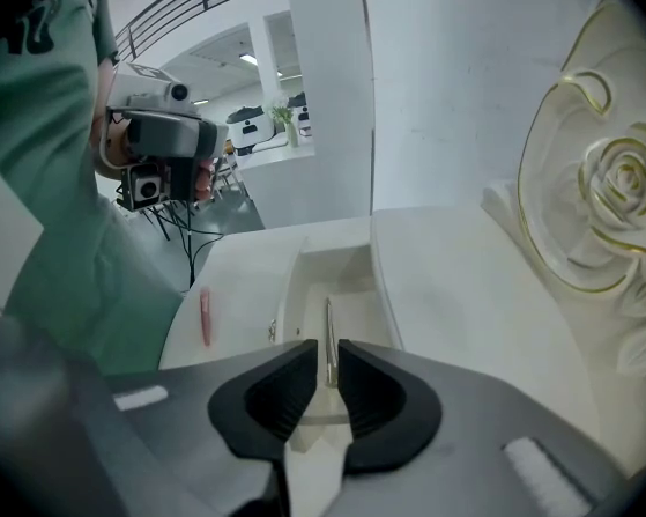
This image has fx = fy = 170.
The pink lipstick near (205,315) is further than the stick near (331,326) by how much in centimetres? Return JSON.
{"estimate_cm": 2.9}
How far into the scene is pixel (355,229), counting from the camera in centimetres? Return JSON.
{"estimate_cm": 31.4}
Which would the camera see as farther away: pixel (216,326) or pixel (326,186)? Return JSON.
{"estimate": "pixel (326,186)"}
